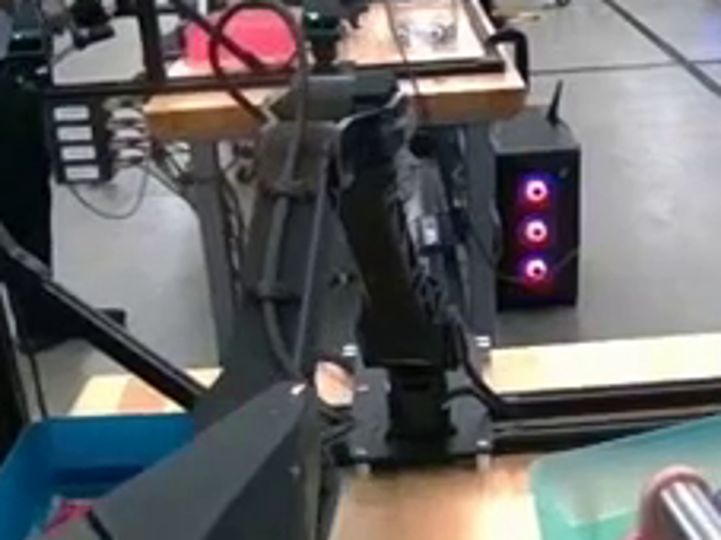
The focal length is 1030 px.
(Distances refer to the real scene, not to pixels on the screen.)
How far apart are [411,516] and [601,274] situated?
2.379 m

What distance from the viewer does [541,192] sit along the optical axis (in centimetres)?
281.2

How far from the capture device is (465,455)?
0.910 meters

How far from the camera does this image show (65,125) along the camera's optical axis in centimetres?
225.5

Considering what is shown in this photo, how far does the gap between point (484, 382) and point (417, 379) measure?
8.9 cm

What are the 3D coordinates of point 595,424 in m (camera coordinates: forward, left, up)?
(0.938, -0.218, -0.141)

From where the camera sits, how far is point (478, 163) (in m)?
2.710

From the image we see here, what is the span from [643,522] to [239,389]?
21.5 centimetres

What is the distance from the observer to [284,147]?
60.5cm

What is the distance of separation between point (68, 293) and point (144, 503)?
2.726 ft

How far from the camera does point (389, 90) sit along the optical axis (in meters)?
0.655

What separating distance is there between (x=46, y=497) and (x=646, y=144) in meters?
3.613

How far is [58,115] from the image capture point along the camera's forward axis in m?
2.241

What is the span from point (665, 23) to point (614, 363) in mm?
5194

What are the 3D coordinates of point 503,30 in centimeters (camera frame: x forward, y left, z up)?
(245.8, -34.9, 57.9)

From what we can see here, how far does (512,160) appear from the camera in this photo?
9.111ft

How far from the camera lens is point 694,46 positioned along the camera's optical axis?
5363mm

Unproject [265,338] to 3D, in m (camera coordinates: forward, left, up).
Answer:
(0.560, 0.049, -0.036)
